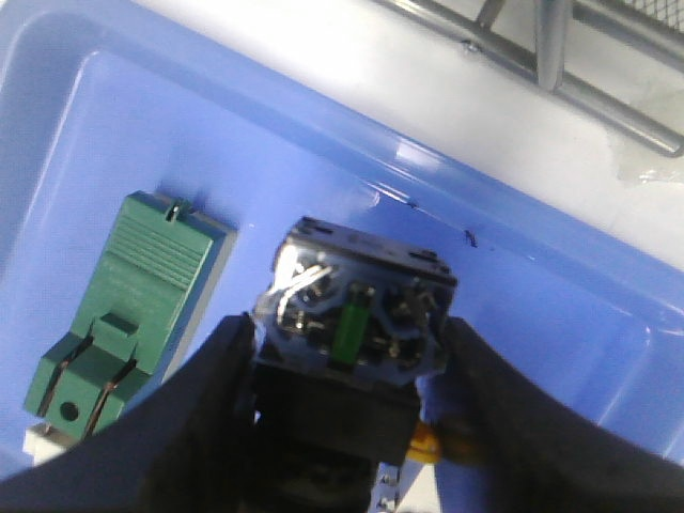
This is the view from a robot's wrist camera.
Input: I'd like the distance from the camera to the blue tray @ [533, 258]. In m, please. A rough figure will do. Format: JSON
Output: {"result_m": 0.23}
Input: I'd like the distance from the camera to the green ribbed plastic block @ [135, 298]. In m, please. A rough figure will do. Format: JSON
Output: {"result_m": 0.23}
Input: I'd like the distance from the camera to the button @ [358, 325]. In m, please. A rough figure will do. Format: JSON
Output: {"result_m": 0.10}
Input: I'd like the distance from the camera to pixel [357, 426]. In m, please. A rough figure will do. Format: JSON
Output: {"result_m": 0.10}
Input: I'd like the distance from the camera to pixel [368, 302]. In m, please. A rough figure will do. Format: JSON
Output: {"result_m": 0.10}
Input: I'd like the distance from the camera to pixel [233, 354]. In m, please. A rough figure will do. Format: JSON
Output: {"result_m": 0.10}
